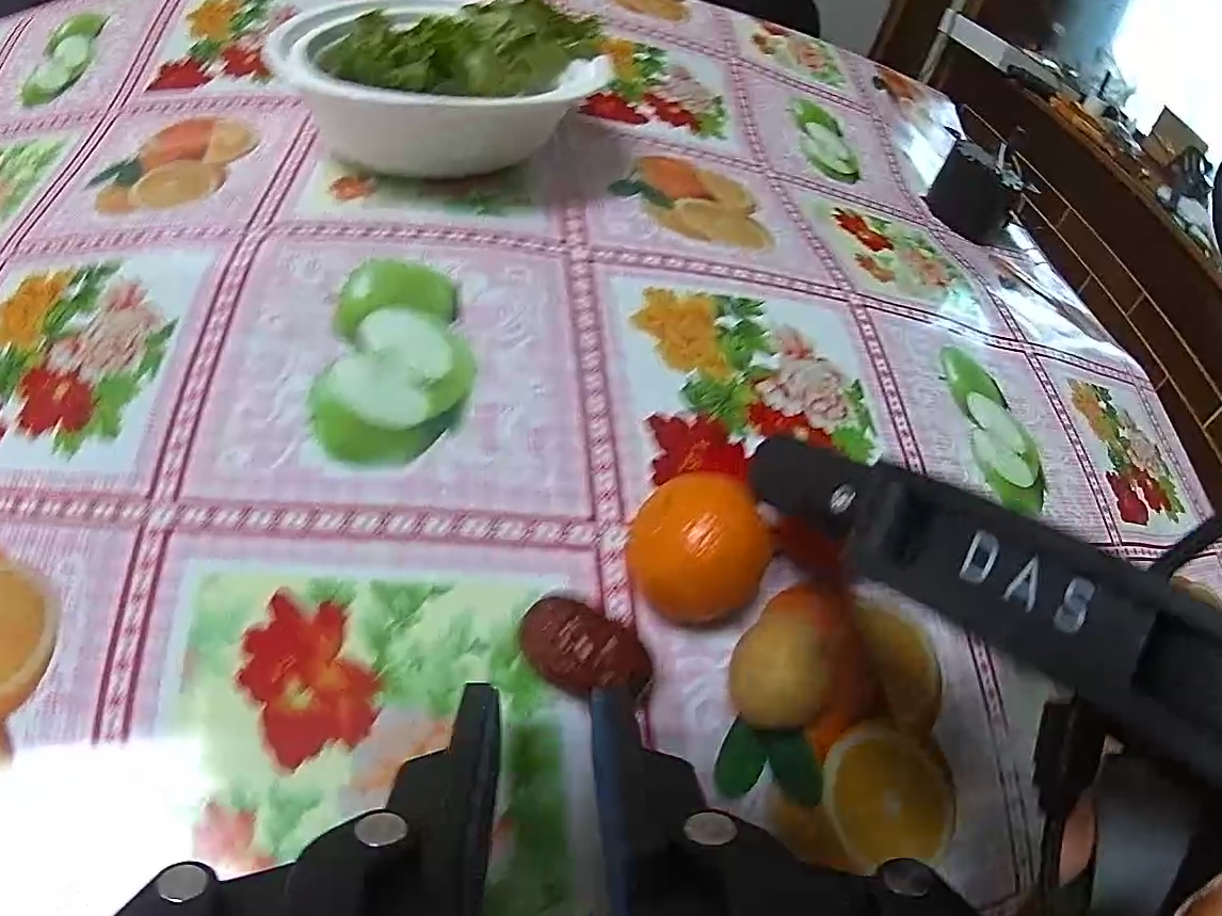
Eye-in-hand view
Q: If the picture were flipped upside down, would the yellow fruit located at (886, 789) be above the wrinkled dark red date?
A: yes
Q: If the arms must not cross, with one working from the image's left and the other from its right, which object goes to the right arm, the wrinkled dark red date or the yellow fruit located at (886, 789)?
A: the yellow fruit
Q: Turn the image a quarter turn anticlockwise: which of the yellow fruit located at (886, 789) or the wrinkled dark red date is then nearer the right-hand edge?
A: the yellow fruit
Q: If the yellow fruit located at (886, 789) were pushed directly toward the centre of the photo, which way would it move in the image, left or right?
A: left
